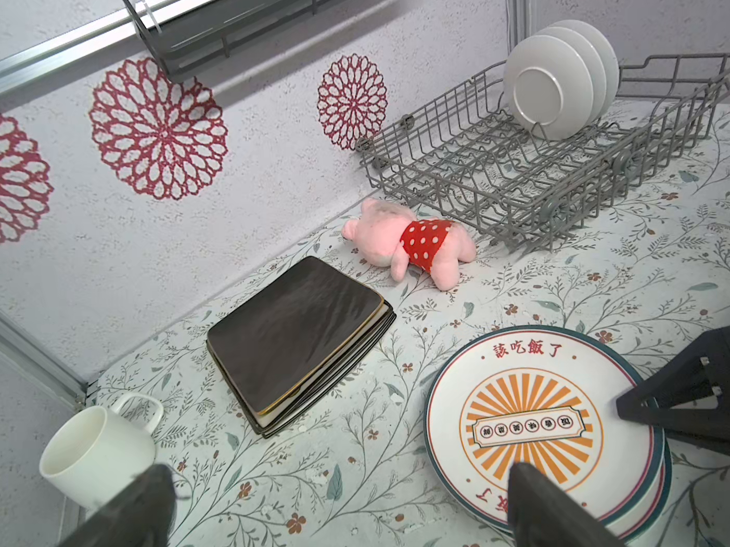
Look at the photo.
Operator: What distance separates the point at (278, 199) from the camera? In centimeters, please. A rough figure will do. Digits only.
Robot: 73
Operator: How far into the scene is the point at (308, 528), counting from the camera? In centimeters, please. A rough figure will do. Digits only.
Robot: 33
Operator: the depth at the point at (35, 500)? In centimeters, please. A rough figure will do. Digits only.
Robot: 44
Operator: farther from camera: the point at (611, 328) or the point at (381, 60)?
Robot: point at (381, 60)
